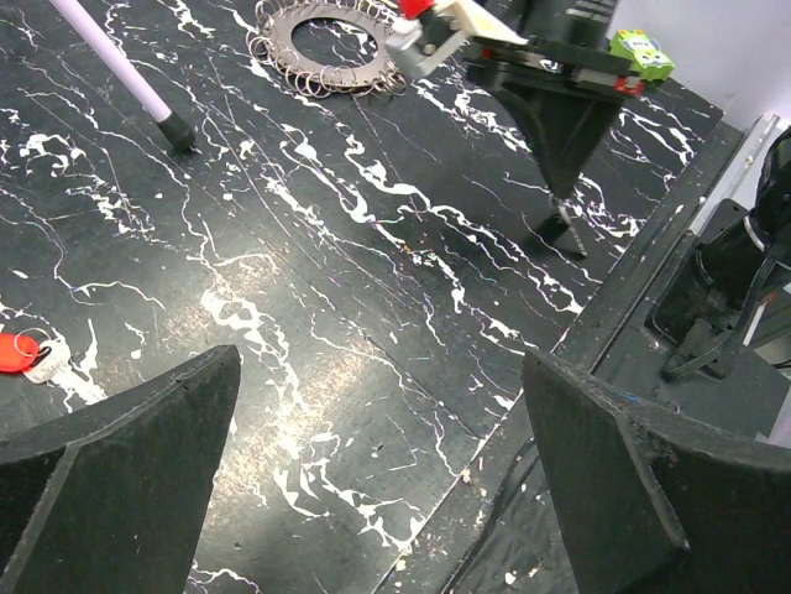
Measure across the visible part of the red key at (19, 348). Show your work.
Physical size ≈ 2.2 cm
Opposite edges: (19, 335), (19, 371)
Size in the image = 371 - 335 = 36 px
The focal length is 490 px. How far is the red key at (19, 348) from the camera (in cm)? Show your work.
Depth = focal length · physical size / size in the image = 490 · 2.2 / 36 = 29.9 cm
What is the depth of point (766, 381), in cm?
37.7
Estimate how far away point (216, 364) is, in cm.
13.0
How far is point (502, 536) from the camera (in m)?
0.29
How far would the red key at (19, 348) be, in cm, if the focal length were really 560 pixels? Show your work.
Depth = focal length · physical size / size in the image = 560 · 2.2 / 36 = 34.2 cm
